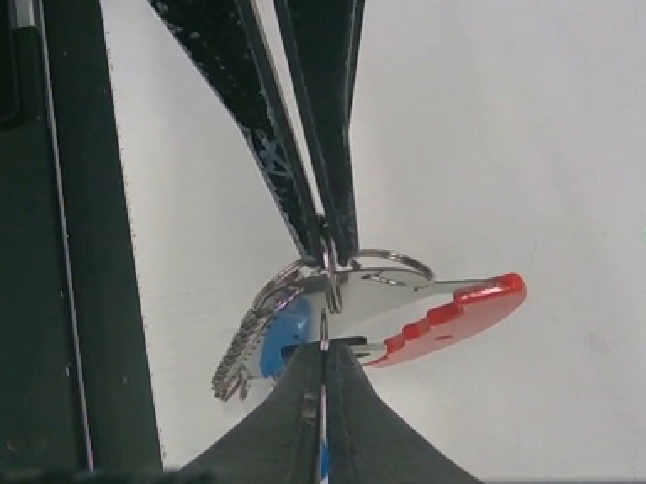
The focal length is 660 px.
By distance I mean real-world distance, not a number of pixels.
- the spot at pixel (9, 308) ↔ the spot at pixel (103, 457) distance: 89 mm
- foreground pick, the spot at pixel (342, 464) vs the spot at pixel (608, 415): the spot at pixel (342, 464)
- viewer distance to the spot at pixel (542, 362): 333 mm
